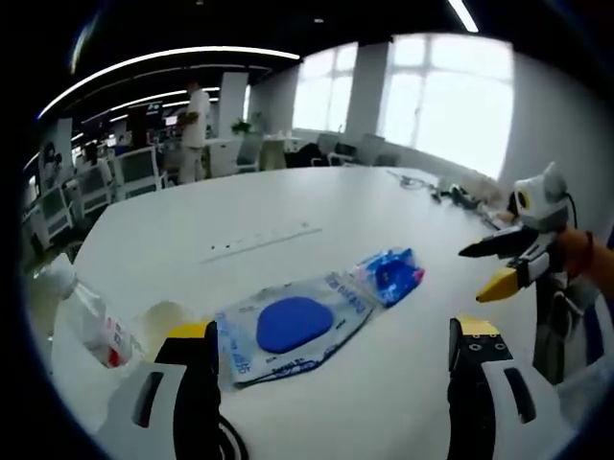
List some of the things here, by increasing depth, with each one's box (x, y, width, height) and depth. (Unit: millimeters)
1. blue white wipes package: [216, 272, 164, 111], 238 mm
2. blue plastic wrapper: [349, 248, 75, 60], 354 mm
3. office chair: [327, 133, 58, 33], 1951 mm
4. office chair: [236, 133, 27, 40], 2065 mm
5. office chair: [372, 153, 26, 14], 2553 mm
6. office chair: [311, 133, 28, 33], 2695 mm
7. green potted plant: [231, 119, 20, 16], 2898 mm

